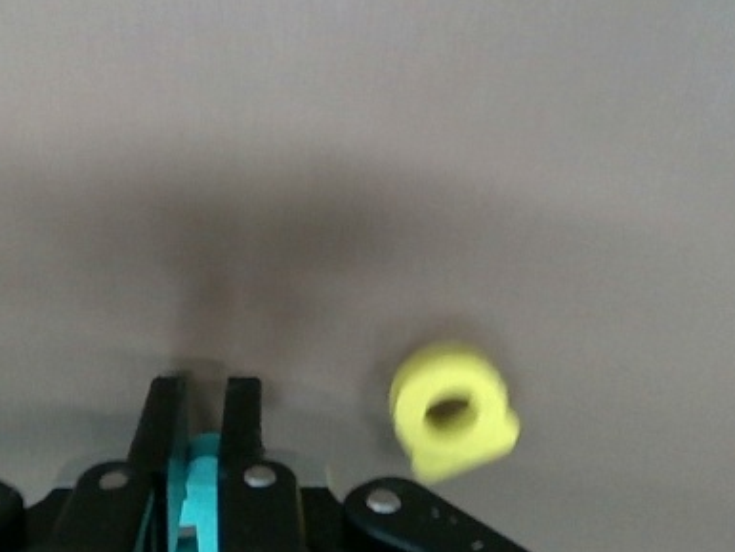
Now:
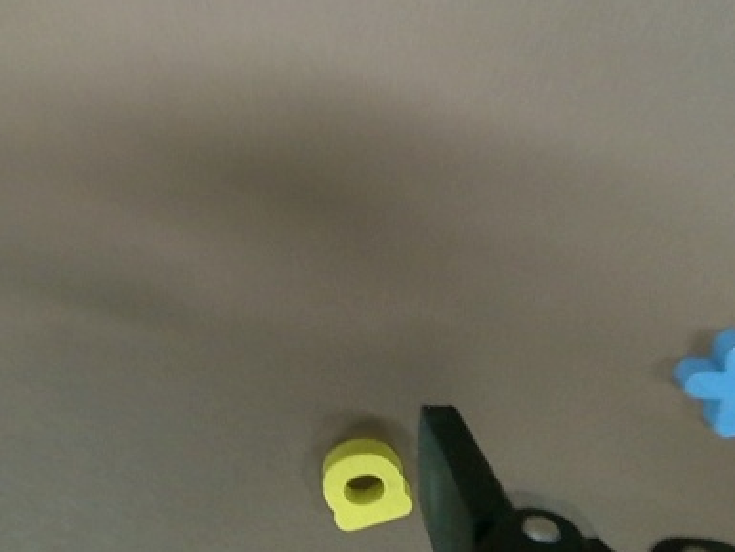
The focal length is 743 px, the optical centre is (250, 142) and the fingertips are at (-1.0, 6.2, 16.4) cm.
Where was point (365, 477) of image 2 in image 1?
[451, 399]
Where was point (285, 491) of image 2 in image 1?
[334, 441]
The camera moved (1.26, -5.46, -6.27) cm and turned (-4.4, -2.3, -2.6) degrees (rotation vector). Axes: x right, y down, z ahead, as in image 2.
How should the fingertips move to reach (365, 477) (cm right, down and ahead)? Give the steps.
In image 1: (451, 399)
Lens distortion: small
Corrected for the turn = (451, 399) rotated by (4.4, 2.3, 2.6) degrees = (468, 348)
Parallax in y = 348 - 477 = -129 px
Pixels from centre = 348 - 142 = 206 px
Depth = (focal length * move down - pixels from centre * move ahead) / parallax = (743 * (-5.46) - 206 * (-6.27)) / (-129) = (-4056.78 - (-1291.62)) / (-129) = -2765.16 / (-129) = 21.4 cm
Right of the camera = (x - centre x) * depth / focal length = (365 - 250) * 21.4 / 743 = 3.3 cm
Down from the camera = (y - centre y) * depth / focal length = (477 - 142) * 21.4 / 743 = 9.6 cm
From the fingertips = (right, down, depth) - fingertips = (3.3, 9.6, 21.4) - (-1.0, 6.2, 16.4) = (4.3, 3.4, 5.0) cm
If I closed now, would that point be between the fingertips? no
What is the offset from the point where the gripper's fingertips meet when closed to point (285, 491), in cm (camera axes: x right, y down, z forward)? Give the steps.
In image 1: (334, 441)
Lens distortion: small
Corrected for the turn = (334, 441) rotated by (4.4, 2.3, 2.6) degrees = (350, 382)
Parallax in y = 382 - 491 = -109 px
Pixels from centre = 382 - 142 = 240 px
Depth = (focal length * move down - pixels from centre * move ahead) / parallax = (743 * (-5.46) - 240 * (-6.27)) / (-109) = (-4056.78 - (-1504.8)) / (-109) = -2551.98 / (-109) = 23.4 cm
Right of the camera ~ 1.1 cm
Down from the camera ~ 11.2 cm
From the fingertips = (right, down, depth) - fingertips = (1.1, 11.2, 23.4) - (-1.0, 6.2, 16.4) = (2.1, 5.0, 7.0) cm
If I closed now, would that point be between the fingertips? no
